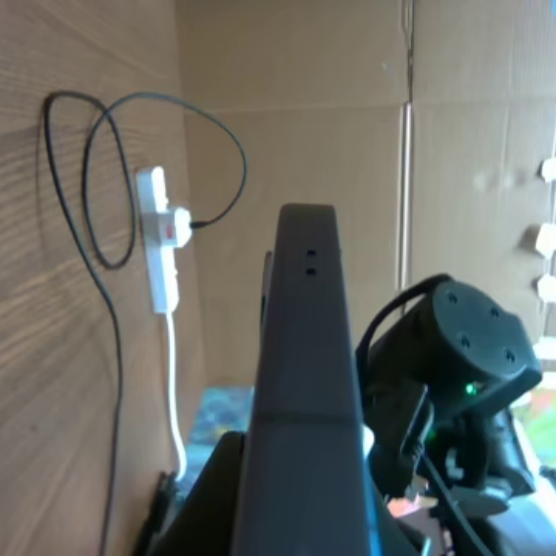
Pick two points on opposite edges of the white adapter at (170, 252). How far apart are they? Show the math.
Physical span ≈ 21.1 cm
Edge pixels: (159, 166), (177, 306)
Apparent span = √((177 - 159)² + (306 - 166)²) = 141 px
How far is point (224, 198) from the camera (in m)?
1.033
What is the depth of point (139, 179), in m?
0.663
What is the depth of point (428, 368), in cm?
24.2
